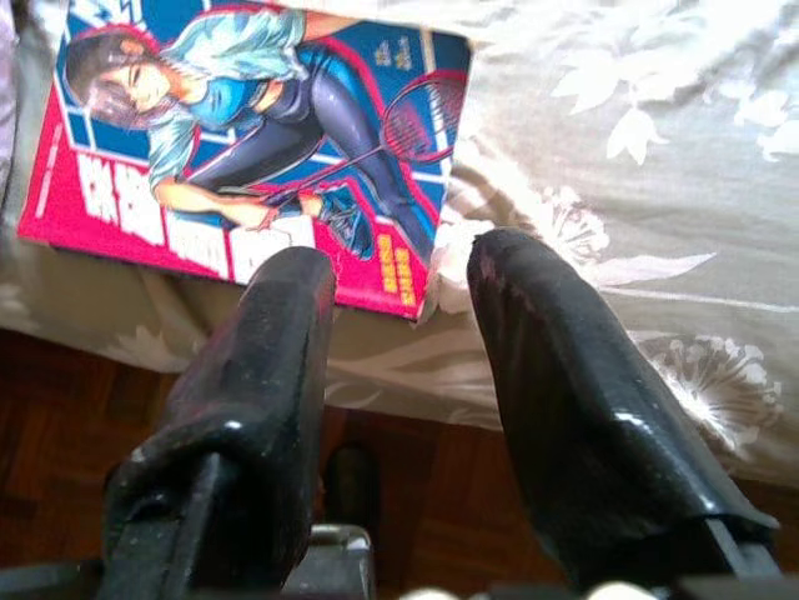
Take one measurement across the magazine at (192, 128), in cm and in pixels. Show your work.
Physical size ≈ 20.2 cm
Opposite edges: (48, 100), (445, 179)
Apparent size = √((445 - 48)² + (179 - 100)²) = 405 px
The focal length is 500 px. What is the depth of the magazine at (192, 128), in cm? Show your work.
Distance = focal length · physical size / apparent size = 500 · 20.2 / 405 = 24.9 cm
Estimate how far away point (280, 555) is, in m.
0.067
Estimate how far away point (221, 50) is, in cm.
25.1
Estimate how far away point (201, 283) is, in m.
0.262
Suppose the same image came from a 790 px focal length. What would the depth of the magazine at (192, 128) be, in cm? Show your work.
Distance = focal length · physical size / apparent size = 790 · 20.2 / 405 = 39.4 cm
